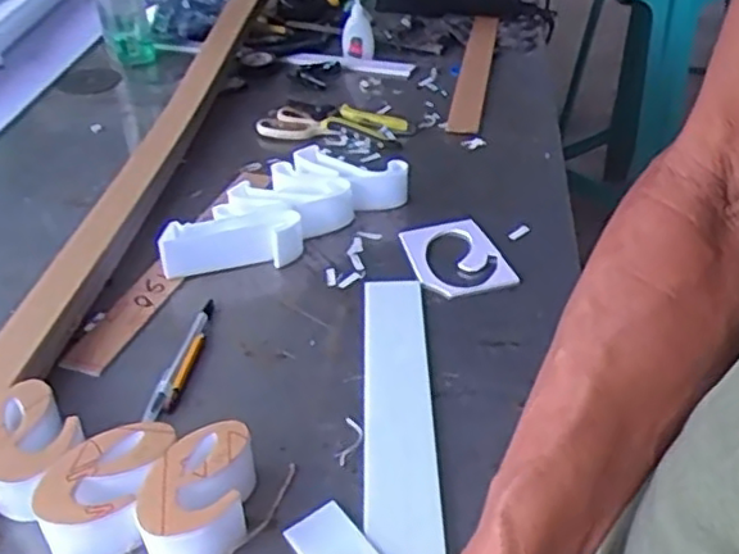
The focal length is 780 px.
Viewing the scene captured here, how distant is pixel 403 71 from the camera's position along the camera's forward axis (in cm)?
112.6

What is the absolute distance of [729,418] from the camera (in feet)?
0.914

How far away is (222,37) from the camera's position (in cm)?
112.4

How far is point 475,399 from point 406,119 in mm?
479

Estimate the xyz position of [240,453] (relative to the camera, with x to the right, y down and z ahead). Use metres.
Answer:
(-0.082, 0.113, 0.501)

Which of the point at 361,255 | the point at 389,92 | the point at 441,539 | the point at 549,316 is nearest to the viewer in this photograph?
the point at 441,539

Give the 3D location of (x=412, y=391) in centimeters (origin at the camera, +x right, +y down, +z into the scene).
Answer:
(3.3, 8.7, 59.4)

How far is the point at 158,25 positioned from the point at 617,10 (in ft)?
4.738

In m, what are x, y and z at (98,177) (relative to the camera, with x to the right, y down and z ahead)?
(-0.303, -0.111, 0.874)

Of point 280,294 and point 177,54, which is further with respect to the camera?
point 177,54

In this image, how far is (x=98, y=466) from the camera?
49.9 cm

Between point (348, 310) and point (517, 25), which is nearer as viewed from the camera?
point (348, 310)

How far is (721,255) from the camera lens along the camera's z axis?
34.0 cm

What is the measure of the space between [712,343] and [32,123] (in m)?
0.902

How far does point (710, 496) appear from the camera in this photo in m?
0.262

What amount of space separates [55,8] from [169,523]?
1091 mm

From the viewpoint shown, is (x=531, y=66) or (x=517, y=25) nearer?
(x=531, y=66)

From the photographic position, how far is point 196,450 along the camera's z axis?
0.507 m

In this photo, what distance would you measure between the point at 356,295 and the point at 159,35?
66.6 centimetres

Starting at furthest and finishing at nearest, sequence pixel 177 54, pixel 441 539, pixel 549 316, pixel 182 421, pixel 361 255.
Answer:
pixel 177 54 → pixel 361 255 → pixel 549 316 → pixel 182 421 → pixel 441 539

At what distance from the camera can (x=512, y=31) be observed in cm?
125.0

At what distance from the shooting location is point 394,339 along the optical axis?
0.644 meters

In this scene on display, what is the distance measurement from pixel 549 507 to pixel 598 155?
7.047 feet
